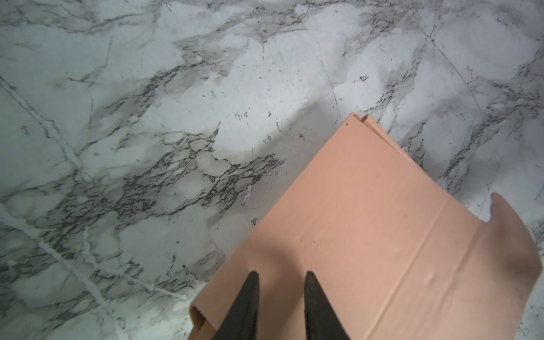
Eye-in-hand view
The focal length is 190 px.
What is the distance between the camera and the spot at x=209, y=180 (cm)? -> 14 cm
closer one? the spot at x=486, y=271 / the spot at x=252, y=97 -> the spot at x=486, y=271
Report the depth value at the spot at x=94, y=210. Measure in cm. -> 13 cm
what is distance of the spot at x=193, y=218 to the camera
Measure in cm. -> 14 cm
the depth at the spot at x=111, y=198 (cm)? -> 13 cm
